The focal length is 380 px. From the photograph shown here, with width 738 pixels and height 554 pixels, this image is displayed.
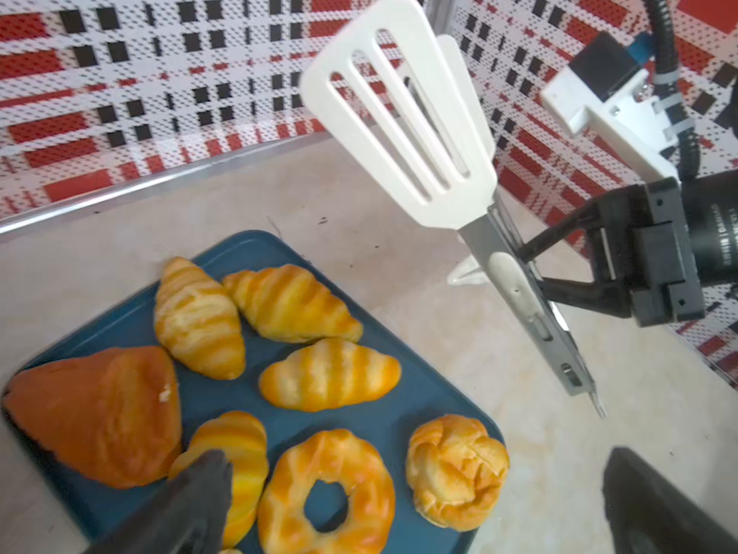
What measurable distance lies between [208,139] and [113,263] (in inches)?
8.77

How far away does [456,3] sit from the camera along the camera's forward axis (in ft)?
2.019

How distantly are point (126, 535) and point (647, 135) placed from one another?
25.7cm

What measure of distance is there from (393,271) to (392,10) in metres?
0.378

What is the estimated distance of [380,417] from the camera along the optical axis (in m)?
0.388

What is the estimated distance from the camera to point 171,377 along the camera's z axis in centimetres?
36.6

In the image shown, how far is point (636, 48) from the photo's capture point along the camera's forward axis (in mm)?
188

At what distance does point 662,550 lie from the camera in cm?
6.8

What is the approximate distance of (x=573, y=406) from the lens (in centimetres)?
42.0

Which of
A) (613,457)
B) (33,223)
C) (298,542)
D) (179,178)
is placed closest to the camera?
(613,457)

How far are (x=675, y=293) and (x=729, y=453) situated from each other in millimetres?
411

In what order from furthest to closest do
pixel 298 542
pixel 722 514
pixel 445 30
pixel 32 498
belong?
pixel 445 30 → pixel 722 514 → pixel 32 498 → pixel 298 542

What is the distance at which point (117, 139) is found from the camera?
52.0 cm

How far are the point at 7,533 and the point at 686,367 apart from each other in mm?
692

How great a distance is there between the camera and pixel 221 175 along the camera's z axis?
0.552 m

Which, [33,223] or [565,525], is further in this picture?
[33,223]

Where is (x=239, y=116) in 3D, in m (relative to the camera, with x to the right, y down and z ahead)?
(-0.190, -0.227, 0.596)

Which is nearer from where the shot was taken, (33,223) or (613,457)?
(613,457)

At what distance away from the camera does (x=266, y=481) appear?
347 millimetres

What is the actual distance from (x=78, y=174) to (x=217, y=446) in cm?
39.6

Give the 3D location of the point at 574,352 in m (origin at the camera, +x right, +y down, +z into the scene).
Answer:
(0.123, 0.042, 0.218)

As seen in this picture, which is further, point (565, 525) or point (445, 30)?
point (445, 30)

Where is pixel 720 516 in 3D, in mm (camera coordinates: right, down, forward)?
(365, 232, 370)
